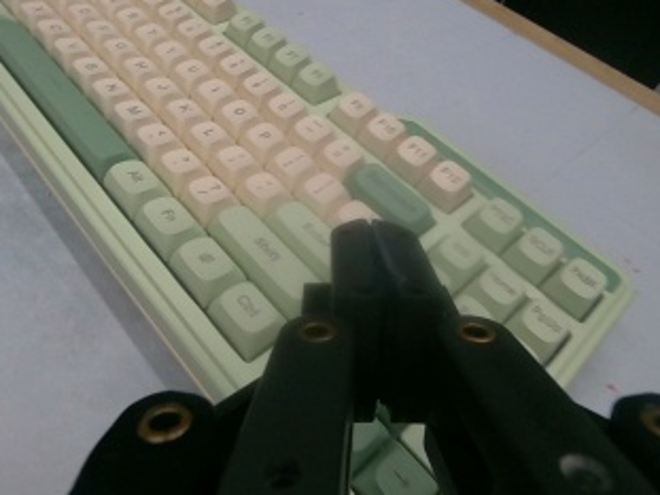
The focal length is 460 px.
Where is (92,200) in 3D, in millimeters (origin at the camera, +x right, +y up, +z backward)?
(-89, 17, -172)

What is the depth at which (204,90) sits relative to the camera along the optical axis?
211 millimetres

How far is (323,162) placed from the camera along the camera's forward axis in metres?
0.195

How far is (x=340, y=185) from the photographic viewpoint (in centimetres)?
18.6

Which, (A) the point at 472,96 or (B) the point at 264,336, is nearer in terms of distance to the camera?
(B) the point at 264,336

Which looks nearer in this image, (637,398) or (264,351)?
(637,398)

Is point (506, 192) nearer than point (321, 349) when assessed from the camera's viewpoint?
No

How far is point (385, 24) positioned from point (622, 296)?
0.913ft

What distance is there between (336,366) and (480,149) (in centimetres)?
24.5

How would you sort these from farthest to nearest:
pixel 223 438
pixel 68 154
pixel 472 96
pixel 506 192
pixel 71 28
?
pixel 472 96 → pixel 71 28 → pixel 506 192 → pixel 68 154 → pixel 223 438

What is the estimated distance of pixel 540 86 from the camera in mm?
348

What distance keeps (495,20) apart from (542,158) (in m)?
0.203

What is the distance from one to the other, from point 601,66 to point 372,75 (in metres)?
0.273

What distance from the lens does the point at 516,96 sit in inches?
12.98

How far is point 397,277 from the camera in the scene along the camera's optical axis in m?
0.081

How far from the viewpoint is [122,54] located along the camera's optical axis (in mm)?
219

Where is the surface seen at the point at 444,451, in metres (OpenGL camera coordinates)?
(0.018, -0.031, -0.071)

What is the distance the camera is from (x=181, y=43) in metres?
0.236

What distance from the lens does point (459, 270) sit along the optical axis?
168mm

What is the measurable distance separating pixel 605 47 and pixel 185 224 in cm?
178.3

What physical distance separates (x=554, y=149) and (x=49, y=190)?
0.285m

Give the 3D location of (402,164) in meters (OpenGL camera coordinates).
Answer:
(0.031, 0.035, -0.198)

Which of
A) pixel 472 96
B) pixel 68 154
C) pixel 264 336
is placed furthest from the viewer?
pixel 472 96
